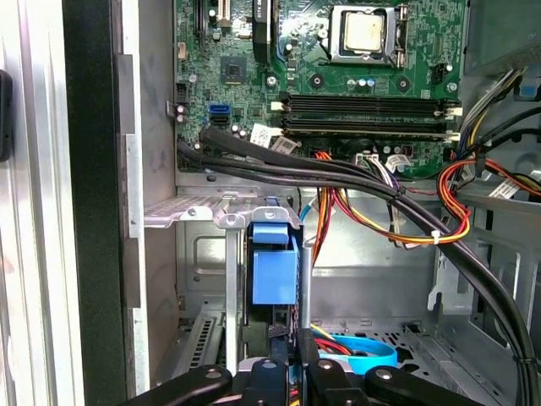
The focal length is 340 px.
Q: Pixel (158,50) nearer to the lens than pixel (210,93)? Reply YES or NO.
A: YES
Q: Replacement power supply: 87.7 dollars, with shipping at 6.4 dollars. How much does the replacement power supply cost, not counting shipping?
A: 87.7 dollars
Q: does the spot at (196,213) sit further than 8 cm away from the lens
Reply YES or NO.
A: YES
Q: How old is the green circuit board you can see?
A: I can't tell the board's age from this photo.
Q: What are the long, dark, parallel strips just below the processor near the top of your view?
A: They are memory module slots.
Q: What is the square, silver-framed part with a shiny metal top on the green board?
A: A processor in its socket
